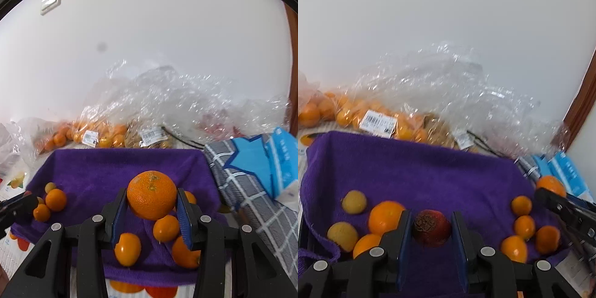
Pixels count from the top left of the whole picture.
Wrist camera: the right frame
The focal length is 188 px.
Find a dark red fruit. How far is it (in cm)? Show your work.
Position in the image: (431, 227)
Endpoints: (429, 246), (435, 210)
Apparent size = sqrt((435 - 429)^2 + (246 - 210)^2) = 36 px
Actual size: about 2.3 cm
Distance = focal length * actual size / apparent size = 188 * 2.3 / 36 = 12.0 cm
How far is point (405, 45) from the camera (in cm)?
31.2
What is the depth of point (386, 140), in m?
0.25
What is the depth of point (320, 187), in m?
0.16
